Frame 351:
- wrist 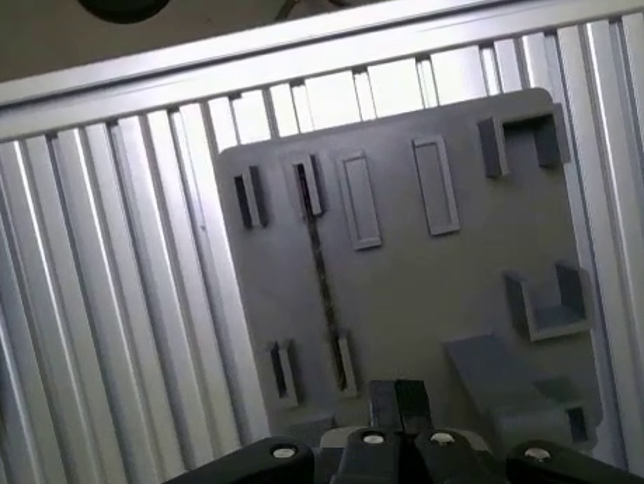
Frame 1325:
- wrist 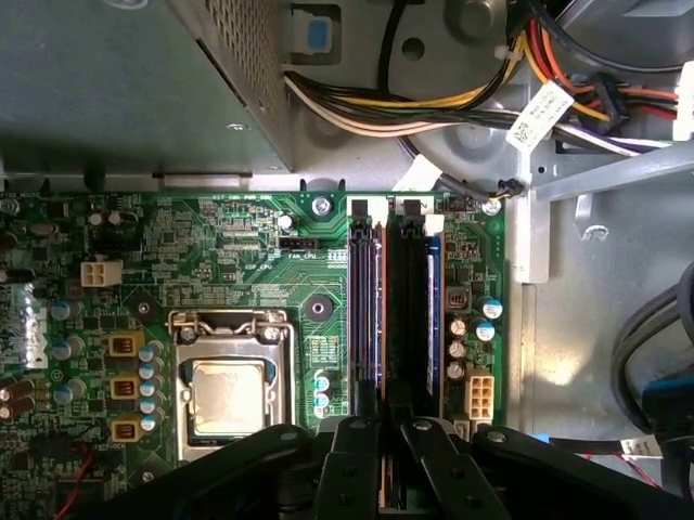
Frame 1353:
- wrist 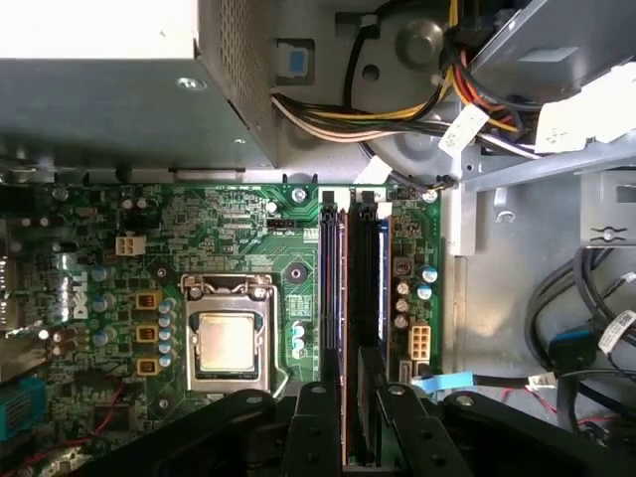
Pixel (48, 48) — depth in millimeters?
74 mm
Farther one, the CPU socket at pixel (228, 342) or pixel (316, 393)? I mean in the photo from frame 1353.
The CPU socket at pixel (228, 342)
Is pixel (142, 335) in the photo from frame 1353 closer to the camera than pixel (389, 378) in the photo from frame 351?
Yes
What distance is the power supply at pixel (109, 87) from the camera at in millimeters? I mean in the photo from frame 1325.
85 mm
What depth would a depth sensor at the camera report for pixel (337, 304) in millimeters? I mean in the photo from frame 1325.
184 mm
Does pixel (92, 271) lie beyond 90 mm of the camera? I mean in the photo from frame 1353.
Yes
